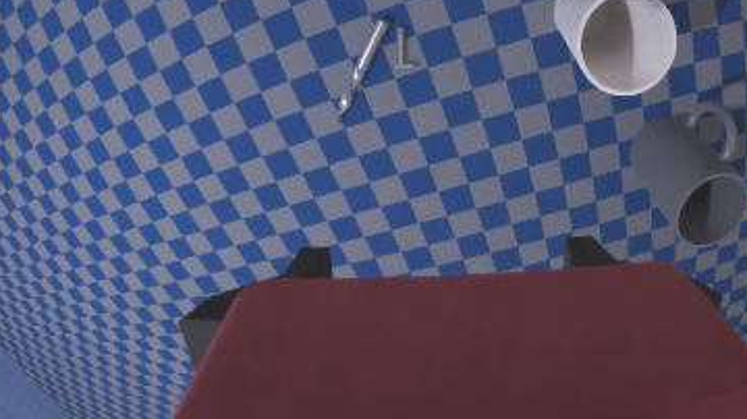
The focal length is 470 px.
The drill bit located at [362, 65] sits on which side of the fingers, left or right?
left
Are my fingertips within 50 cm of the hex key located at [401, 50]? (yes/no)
Yes.
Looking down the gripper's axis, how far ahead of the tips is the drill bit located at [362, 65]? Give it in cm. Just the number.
25.3
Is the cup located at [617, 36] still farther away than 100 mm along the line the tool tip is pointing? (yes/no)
Yes.
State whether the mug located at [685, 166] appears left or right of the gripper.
right
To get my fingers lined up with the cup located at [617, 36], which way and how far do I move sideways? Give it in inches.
5.8 to the right
